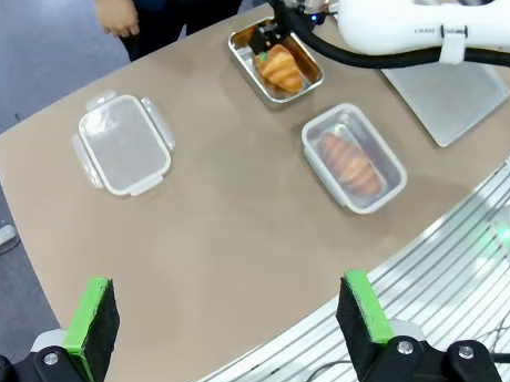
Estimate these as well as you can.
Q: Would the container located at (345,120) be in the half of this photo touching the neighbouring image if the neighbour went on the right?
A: yes
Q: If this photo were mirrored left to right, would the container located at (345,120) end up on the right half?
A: no
